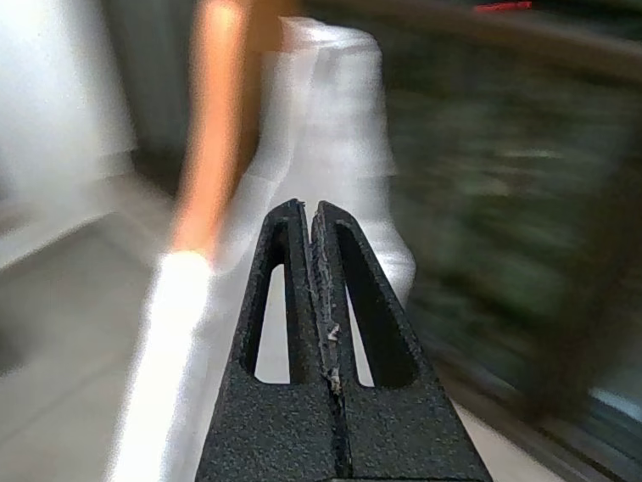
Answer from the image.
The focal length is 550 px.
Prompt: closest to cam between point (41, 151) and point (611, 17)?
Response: Closer: point (611, 17)

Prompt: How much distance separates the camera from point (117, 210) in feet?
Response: The depth is 5.7 feet.

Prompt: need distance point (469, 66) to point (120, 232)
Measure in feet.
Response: I'd say 4.7 feet.

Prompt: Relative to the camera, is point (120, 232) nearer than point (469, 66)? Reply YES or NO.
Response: NO

